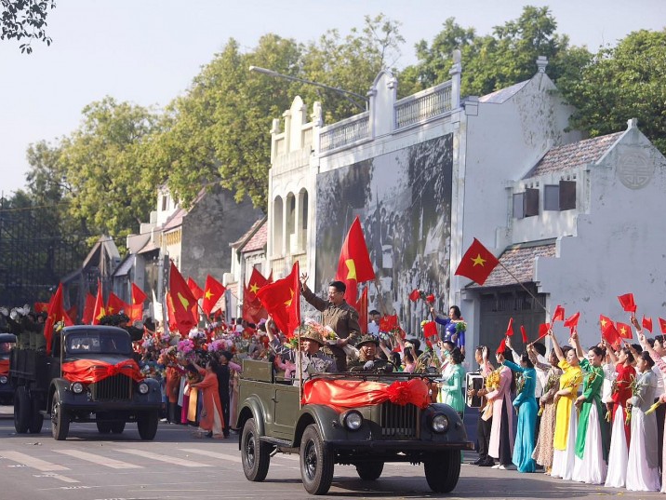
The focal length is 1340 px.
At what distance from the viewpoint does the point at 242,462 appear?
17606 mm

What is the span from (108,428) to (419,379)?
1328 cm

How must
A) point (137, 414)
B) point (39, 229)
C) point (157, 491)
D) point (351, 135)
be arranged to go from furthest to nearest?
point (39, 229), point (351, 135), point (137, 414), point (157, 491)

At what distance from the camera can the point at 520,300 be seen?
1359 inches

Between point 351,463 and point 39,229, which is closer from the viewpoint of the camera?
point 351,463

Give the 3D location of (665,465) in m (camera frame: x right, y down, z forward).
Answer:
(4.01, 2.59, 16.22)

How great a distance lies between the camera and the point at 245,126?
186ft

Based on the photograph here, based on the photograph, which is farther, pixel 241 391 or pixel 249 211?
pixel 249 211

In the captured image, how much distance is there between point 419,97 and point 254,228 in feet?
79.8

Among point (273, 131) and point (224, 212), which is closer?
point (273, 131)

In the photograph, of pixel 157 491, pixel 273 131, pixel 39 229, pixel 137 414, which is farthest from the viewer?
pixel 39 229

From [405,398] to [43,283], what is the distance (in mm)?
63663

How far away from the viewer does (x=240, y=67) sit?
58.6 metres

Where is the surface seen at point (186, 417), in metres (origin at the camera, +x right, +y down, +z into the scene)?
(-3.26, 3.73, 29.88)

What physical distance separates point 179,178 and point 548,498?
44050 millimetres

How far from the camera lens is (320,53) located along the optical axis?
5903 cm

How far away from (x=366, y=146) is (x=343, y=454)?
29074 mm

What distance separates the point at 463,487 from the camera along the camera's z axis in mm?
15974

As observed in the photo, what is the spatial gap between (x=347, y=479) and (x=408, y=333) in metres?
22.8

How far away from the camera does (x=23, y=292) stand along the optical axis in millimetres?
75259

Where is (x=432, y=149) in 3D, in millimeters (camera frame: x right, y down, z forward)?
(2800, -2840, 37946)

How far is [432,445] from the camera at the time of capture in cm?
1444

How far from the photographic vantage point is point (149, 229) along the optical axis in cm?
7678
